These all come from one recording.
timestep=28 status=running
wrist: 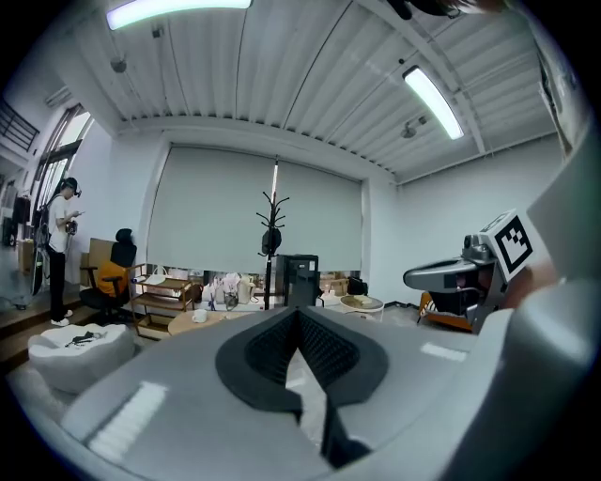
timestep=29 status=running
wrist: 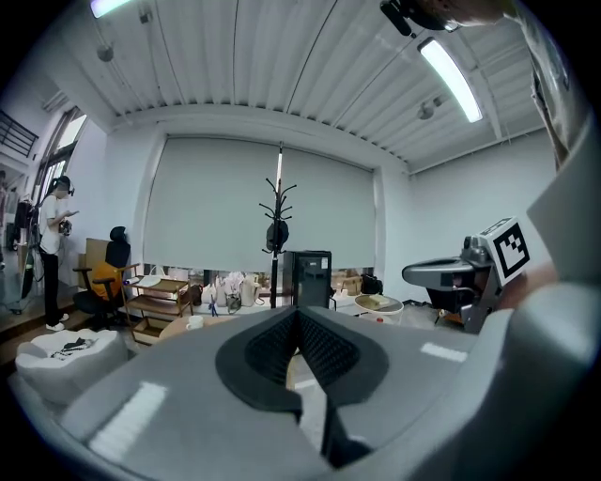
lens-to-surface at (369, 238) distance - 2.32 m
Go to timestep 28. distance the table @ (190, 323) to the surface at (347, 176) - 3.19 m
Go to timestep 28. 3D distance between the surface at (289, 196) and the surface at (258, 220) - 0.61 m
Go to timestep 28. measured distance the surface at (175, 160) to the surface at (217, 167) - 0.71 m
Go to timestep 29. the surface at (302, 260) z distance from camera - 1.27 m
